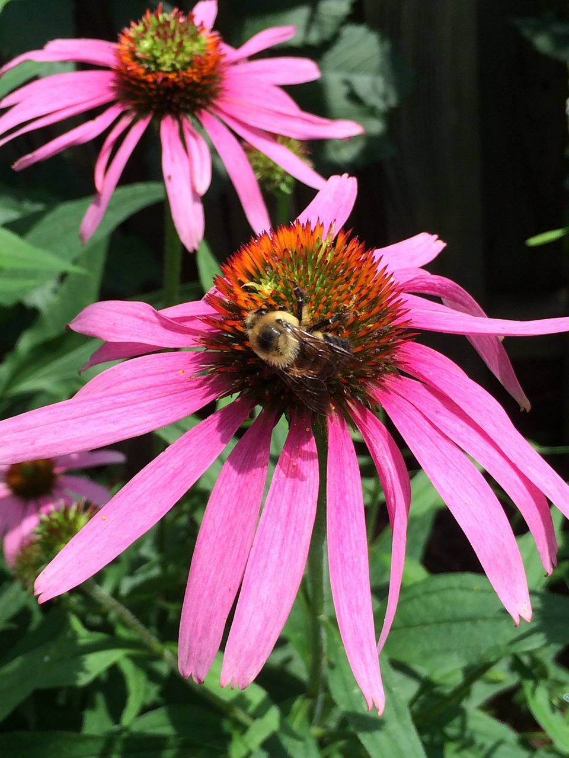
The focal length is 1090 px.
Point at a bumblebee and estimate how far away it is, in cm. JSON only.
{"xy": [300, 349], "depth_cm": 16.7}
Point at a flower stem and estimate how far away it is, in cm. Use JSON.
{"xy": [317, 584], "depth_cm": 17.8}
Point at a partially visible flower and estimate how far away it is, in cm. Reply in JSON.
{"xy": [272, 169], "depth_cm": 25.8}
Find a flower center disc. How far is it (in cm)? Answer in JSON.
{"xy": [305, 318], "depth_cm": 17.8}
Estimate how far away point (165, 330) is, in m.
0.180
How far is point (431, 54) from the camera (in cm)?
32.6
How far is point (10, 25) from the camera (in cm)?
29.5
